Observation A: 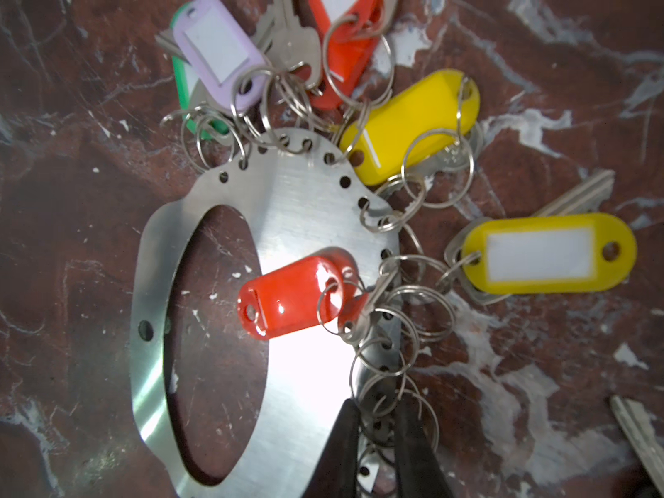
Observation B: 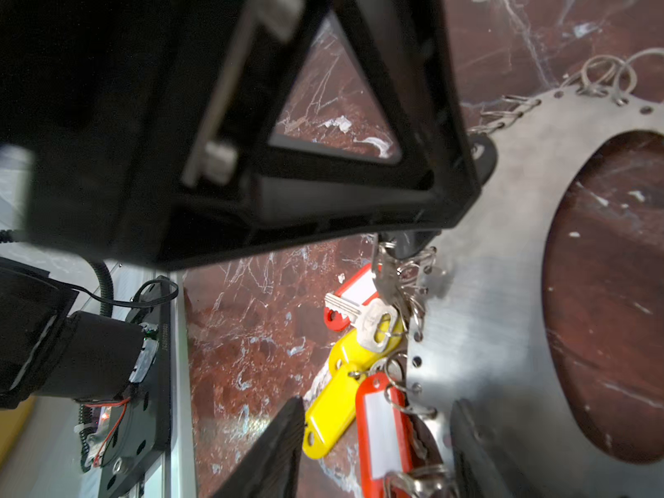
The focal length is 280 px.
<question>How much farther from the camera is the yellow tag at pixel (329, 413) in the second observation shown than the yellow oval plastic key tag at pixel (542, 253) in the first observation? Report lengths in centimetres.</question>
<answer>5 cm</answer>
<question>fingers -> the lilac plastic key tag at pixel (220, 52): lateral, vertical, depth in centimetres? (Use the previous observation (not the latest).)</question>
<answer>5 cm to the left, then 10 cm up, then 6 cm forward</answer>
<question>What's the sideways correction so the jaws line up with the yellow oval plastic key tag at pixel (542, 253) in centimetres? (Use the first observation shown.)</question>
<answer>5 cm to the right</answer>
